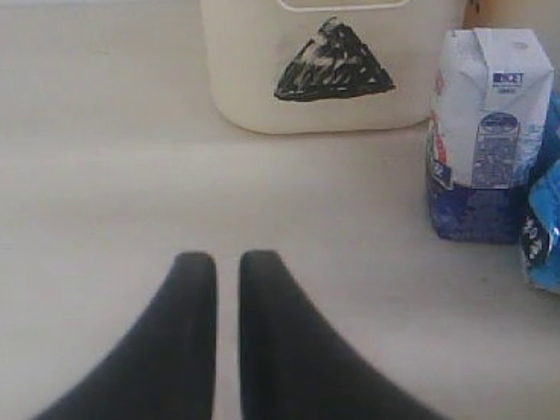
How far away from the viewer does the spot at pixel (49, 142) sit? Round it.
=> 49 centimeters
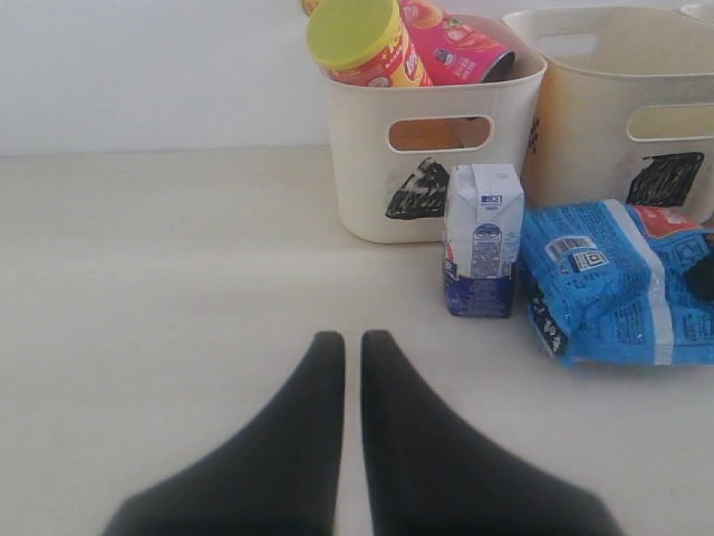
How far away from the viewer does the spot at pixel (353, 513) sit? Round it.
=> 28 centimeters
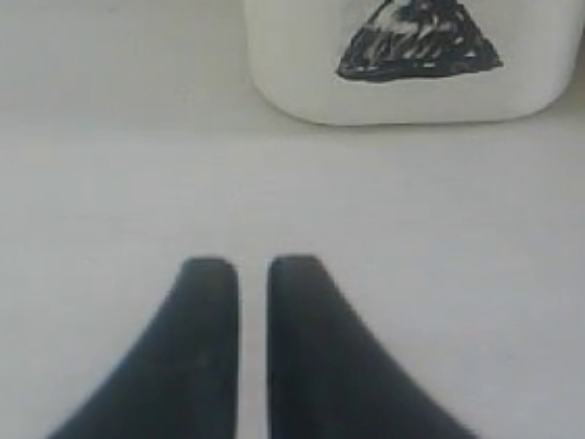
How far away from the viewer does the spot at pixel (335, 180) sit? Round it.
=> 46 centimeters
